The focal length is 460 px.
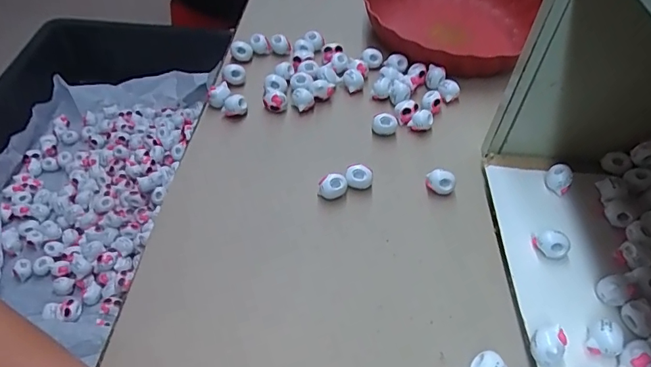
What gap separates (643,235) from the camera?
0.371m

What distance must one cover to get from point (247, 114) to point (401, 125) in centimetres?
16.5

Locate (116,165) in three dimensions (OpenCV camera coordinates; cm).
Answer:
(-33.7, -2.9, 74.4)

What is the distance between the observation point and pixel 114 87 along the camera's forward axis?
0.959 metres

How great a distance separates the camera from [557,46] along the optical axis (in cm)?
36.8

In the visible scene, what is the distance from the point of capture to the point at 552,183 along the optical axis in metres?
0.413

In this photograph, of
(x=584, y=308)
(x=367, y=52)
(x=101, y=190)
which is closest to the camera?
(x=584, y=308)

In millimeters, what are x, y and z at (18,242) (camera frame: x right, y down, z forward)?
(-449, 86, 676)

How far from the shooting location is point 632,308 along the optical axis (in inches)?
13.09

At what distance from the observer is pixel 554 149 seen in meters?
0.444

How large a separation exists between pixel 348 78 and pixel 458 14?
0.250 meters

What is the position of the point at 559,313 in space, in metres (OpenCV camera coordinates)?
(0.174, 0.097, 0.337)

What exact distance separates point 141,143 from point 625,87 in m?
0.665

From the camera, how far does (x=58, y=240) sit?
0.664 metres

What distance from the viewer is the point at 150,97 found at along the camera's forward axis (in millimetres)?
912

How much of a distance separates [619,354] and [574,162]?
0.203m

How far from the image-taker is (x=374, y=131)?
0.487 meters

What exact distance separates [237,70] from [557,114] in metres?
0.338

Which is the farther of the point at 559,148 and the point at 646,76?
the point at 559,148

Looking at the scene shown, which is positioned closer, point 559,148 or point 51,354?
point 51,354

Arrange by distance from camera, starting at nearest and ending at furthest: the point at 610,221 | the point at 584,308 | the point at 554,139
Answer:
the point at 584,308 < the point at 610,221 < the point at 554,139

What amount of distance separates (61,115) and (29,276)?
14.74 inches

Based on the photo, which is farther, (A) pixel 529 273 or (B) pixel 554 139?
(B) pixel 554 139
